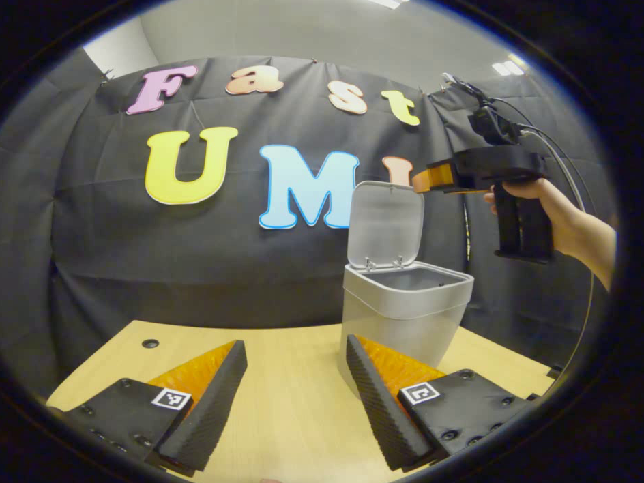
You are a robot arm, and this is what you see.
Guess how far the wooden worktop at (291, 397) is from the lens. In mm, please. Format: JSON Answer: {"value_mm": 364}
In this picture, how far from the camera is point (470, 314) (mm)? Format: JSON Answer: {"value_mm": 750}
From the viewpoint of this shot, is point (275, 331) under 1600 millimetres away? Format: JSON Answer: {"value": true}
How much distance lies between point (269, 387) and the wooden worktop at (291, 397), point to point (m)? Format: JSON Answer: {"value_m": 0.065}
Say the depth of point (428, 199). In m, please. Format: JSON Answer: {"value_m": 0.935}
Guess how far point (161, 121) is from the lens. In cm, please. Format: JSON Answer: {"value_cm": 55.5}
